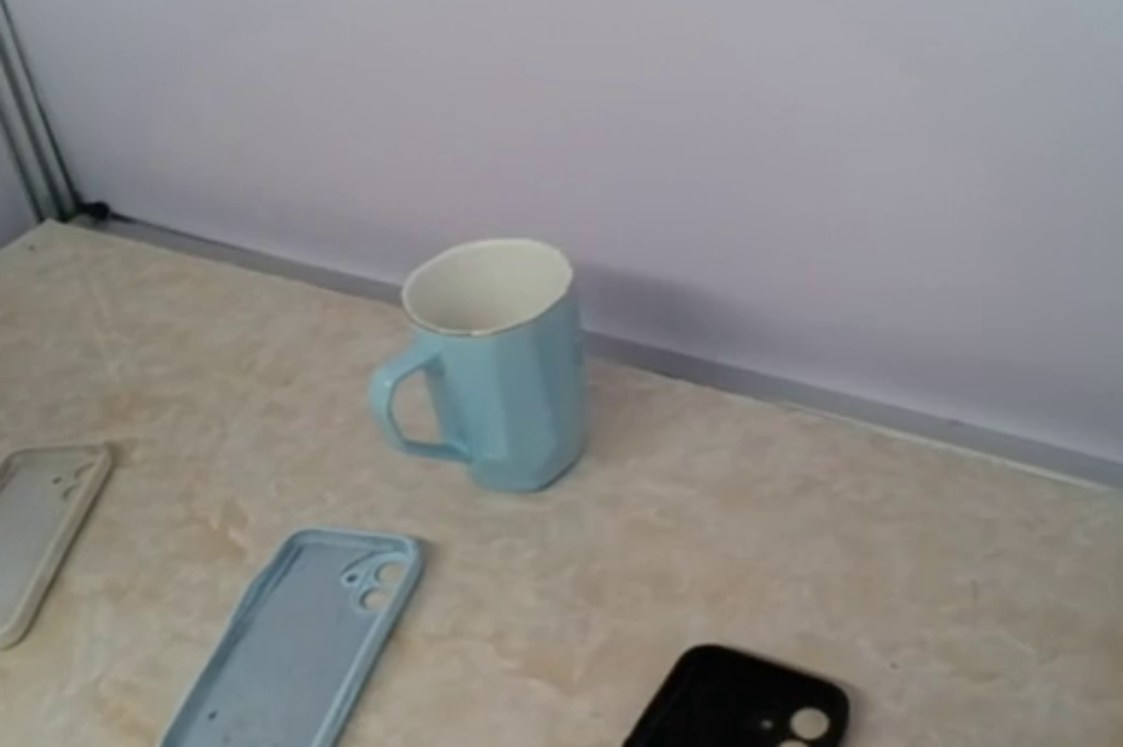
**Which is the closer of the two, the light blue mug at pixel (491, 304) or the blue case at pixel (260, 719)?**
The blue case.

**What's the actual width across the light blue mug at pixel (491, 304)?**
97mm.

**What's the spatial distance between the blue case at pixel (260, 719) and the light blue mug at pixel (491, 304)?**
228mm.

